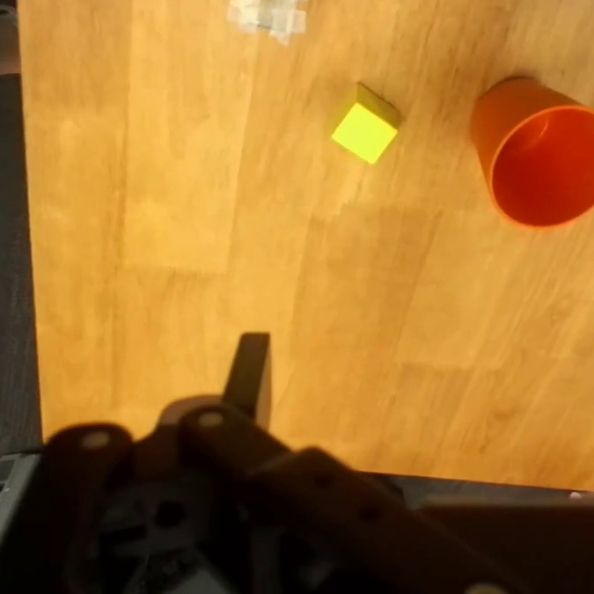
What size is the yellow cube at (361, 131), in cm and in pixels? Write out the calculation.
Actual span ≈ 3.9 cm
Edges: (349, 151), (382, 99)
Span in pixels = √((382 - 349)² + (151 - 99)²) = 62 px
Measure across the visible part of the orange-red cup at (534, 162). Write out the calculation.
Actual span ≈ 7.7 cm
Edges: (507, 217), (567, 96)
Span in pixels = √((567 - 507)² + (217 - 96)²) = 135 px
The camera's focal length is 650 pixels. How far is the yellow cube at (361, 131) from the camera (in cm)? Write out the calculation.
Depth = focal length × actual span / span in pixels = 650 × 3.9 / 62 = 40.9 cm
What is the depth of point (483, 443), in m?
0.629
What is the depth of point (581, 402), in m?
0.602
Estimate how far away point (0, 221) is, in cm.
128.4
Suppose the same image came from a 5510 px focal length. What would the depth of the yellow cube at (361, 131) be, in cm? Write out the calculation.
Depth = focal length × actual span / span in pixels = 5510 × 3.9 / 62 = 346.6 cm
